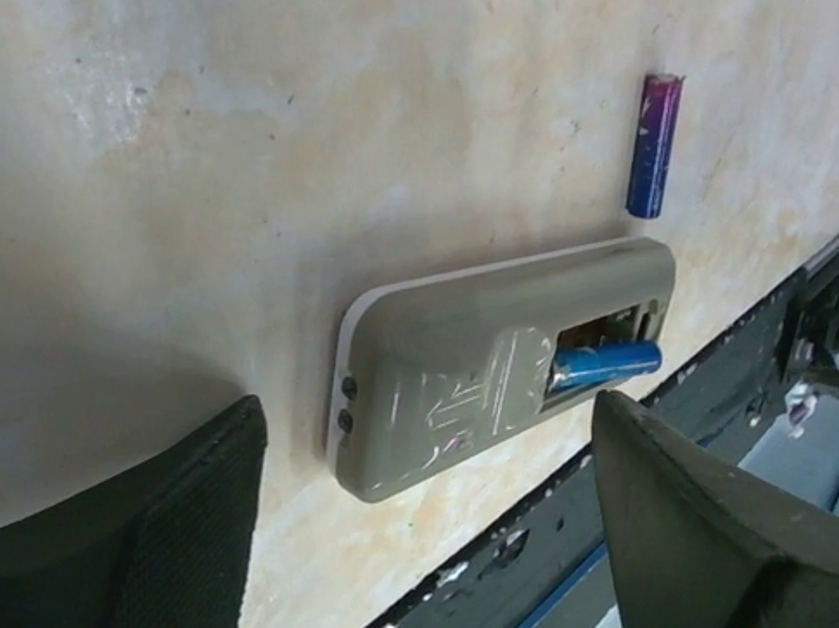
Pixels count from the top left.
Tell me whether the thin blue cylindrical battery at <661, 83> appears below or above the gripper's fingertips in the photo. In the photo, the thin blue cylindrical battery at <661, 83> is above the gripper's fingertips.
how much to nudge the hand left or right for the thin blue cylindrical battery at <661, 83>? The left/right displacement of the thin blue cylindrical battery at <661, 83> relative to the tool tip is 66 mm to the right.
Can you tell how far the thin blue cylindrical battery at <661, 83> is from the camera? The scene depth at the thin blue cylindrical battery at <661, 83> is 214 mm.
